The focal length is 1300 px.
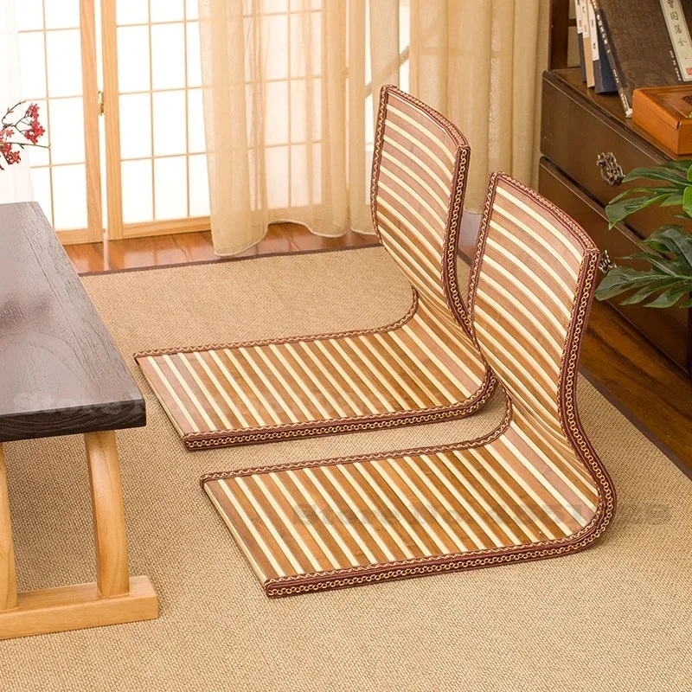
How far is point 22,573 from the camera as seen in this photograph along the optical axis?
255cm

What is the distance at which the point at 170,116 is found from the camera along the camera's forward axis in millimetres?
4277

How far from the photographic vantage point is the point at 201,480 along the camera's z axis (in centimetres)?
287

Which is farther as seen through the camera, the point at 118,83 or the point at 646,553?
the point at 118,83

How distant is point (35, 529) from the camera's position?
8.86 feet

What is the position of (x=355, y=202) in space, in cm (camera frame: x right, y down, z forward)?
(3, -48, 432)

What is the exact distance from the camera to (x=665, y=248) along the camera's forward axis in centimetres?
298

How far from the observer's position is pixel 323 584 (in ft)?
8.27

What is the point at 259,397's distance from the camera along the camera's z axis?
3225 millimetres

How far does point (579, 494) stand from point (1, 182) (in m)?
2.15

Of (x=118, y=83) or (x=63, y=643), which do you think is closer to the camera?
(x=63, y=643)

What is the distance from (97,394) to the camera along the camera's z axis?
90.7 inches

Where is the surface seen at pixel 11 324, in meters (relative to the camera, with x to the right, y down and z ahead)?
(-0.66, -0.04, 2.57)

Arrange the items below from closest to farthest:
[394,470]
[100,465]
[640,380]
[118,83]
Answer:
1. [100,465]
2. [394,470]
3. [640,380]
4. [118,83]

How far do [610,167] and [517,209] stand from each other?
103 cm

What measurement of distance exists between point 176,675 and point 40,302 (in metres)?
0.84

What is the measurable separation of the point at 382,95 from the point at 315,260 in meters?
0.85

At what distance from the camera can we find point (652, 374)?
346cm

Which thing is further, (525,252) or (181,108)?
(181,108)

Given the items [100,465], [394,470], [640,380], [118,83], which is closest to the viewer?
[100,465]

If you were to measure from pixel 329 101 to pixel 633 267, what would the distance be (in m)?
1.19

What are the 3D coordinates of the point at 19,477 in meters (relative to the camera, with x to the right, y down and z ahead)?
(-0.73, 0.29, 2.89)

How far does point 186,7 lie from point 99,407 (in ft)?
7.27
